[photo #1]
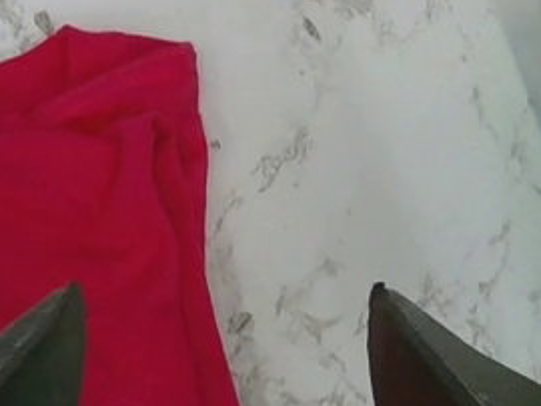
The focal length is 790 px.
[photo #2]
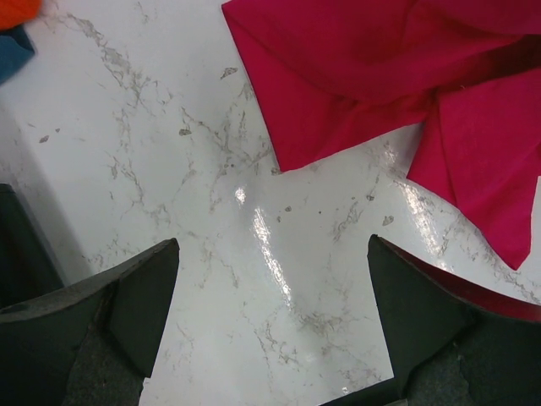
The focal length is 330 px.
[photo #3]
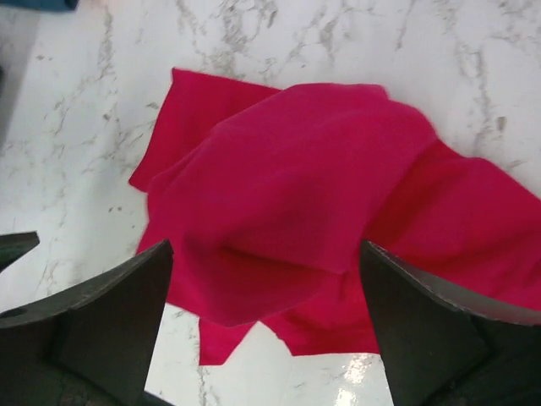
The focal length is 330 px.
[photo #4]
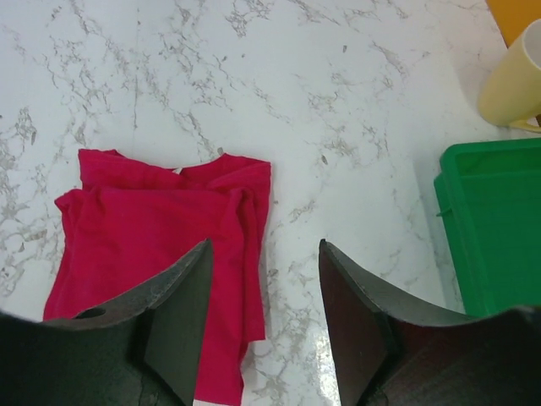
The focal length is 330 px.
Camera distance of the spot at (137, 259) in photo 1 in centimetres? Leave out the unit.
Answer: 30.3
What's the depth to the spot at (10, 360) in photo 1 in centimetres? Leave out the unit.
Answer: 10.5
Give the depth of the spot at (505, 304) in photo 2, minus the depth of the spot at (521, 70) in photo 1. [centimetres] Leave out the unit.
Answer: -34.3
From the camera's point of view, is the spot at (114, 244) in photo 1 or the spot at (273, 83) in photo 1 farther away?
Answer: spot at (273, 83) in photo 1
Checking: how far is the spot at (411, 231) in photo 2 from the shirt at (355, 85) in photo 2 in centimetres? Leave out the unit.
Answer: 13.2
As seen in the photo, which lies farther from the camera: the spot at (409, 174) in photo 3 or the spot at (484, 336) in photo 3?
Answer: spot at (409, 174) in photo 3
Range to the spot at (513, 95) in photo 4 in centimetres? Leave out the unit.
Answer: 36.2
